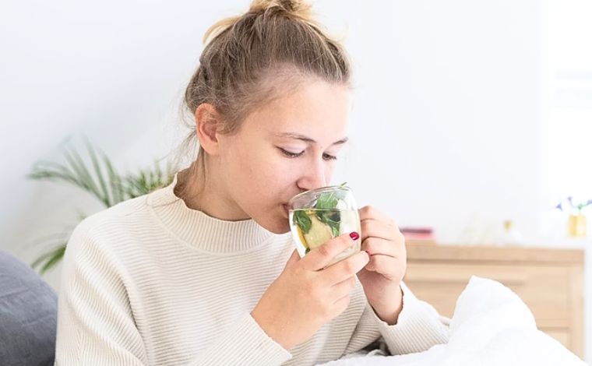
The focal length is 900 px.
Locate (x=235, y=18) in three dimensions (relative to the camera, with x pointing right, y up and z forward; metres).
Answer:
(-0.10, 0.28, 1.52)

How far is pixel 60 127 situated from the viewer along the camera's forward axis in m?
3.49

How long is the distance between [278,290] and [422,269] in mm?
2611

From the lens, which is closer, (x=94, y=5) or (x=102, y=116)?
(x=94, y=5)

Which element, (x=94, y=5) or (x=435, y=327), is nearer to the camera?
(x=435, y=327)

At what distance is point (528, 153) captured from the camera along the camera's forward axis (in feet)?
14.7

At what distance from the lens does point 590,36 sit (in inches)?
185

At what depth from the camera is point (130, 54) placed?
3434 millimetres

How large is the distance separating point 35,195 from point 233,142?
9.16 feet

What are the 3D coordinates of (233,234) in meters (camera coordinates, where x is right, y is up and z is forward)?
(-0.10, -0.08, 1.49)

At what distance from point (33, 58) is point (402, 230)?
76.0 inches

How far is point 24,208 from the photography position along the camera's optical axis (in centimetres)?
389

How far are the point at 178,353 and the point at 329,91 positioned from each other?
0.46 metres

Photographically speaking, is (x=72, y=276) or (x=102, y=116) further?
(x=102, y=116)

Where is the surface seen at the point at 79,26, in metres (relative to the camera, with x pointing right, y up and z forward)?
(-0.71, 0.51, 2.95)

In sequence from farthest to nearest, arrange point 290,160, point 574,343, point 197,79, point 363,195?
1. point 363,195
2. point 574,343
3. point 197,79
4. point 290,160

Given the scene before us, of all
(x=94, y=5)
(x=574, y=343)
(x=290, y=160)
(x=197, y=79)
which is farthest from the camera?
(x=574, y=343)

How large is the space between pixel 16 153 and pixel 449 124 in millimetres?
2156

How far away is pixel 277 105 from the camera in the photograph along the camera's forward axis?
1309mm

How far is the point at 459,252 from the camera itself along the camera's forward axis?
3.76m

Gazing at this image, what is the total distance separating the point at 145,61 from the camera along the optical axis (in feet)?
12.0

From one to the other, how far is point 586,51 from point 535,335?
3.81m

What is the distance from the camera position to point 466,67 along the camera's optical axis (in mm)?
4496
